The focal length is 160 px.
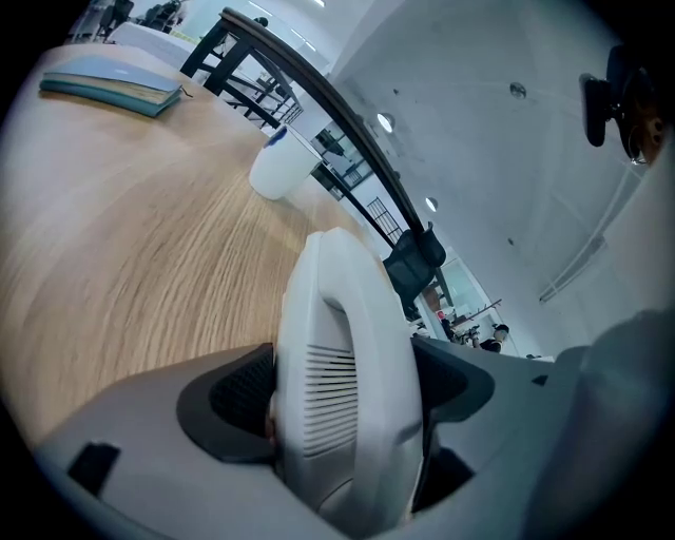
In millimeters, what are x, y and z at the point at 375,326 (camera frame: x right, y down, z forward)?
(18, 29, 74)

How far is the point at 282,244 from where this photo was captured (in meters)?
0.19

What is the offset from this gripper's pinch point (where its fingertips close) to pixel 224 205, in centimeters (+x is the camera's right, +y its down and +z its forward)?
(-13.0, -11.9, 3.1)

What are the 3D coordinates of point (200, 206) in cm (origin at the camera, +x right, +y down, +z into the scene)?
(-13.0, -5.7, 11.7)

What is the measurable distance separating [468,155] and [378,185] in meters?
3.73

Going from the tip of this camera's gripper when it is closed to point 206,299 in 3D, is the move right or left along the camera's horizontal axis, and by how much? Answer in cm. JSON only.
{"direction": "left", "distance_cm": 9.9}

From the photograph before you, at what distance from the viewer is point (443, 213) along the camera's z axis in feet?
14.50

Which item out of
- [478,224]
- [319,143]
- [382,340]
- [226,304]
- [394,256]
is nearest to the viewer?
[382,340]

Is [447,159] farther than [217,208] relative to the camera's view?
Yes

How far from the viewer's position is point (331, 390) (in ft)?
0.24

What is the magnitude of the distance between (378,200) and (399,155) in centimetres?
190.8

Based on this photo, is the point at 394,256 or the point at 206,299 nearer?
the point at 206,299

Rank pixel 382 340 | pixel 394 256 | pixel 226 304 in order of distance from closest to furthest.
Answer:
1. pixel 382 340
2. pixel 226 304
3. pixel 394 256

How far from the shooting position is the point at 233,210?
150mm

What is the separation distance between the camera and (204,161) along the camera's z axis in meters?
0.14

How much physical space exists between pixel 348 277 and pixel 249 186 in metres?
0.20

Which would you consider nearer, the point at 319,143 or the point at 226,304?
the point at 226,304

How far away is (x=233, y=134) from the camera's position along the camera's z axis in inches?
8.89

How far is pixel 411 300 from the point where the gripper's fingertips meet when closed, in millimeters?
1054

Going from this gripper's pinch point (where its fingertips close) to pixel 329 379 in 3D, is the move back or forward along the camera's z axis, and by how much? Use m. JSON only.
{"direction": "back", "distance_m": 0.035}

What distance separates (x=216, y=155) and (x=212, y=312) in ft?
0.72

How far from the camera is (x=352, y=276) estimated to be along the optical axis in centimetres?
8.8

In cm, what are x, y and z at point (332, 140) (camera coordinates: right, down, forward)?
(-22.1, -444.4, 476.6)

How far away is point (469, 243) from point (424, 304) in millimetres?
4461

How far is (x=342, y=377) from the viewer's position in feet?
0.26

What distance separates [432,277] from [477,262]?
473.2 cm

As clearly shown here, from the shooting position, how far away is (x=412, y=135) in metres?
3.29
